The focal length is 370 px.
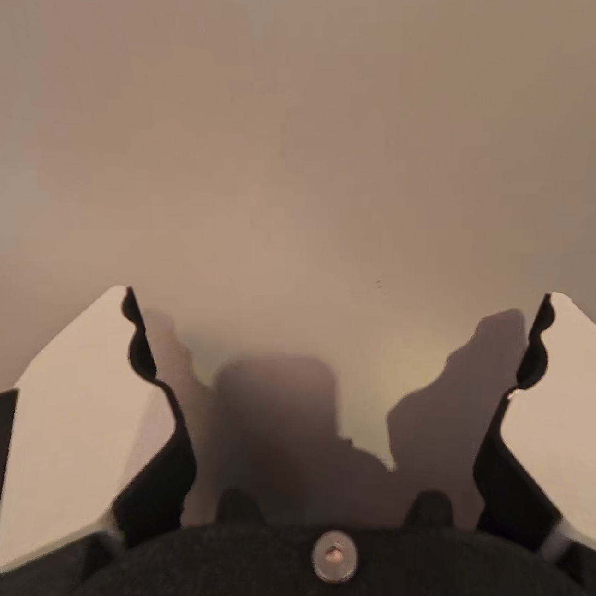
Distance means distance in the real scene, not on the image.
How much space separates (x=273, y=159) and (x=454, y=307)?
0.105 m

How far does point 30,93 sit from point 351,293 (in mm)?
192

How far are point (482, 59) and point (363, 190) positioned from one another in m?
0.089

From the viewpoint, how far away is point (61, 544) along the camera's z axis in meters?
0.058

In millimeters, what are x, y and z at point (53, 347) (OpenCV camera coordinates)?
(-57, 12, 96)

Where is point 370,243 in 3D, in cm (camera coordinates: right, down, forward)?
(3.3, -2.4, 15.8)

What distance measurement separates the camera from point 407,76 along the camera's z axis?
0.174 metres

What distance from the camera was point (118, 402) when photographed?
0.262 feet

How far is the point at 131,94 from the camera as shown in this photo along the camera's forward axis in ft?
0.641

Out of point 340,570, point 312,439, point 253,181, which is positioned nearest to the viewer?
point 340,570

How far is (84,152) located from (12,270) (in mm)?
63

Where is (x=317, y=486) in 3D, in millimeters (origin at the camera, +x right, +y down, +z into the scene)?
(9, 70, 138)

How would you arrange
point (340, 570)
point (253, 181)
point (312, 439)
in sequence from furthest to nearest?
point (253, 181)
point (312, 439)
point (340, 570)

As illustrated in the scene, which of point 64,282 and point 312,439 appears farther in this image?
point 64,282

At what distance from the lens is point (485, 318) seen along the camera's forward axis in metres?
0.142

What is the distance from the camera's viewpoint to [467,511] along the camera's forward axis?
0.127 m

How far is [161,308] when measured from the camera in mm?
166

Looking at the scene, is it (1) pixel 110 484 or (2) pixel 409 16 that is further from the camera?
(2) pixel 409 16

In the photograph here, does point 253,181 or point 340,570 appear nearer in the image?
point 340,570

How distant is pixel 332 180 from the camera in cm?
16.8

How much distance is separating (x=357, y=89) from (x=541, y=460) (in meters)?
0.174

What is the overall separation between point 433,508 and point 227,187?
155 millimetres

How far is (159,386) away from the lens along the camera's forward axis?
3.26 inches
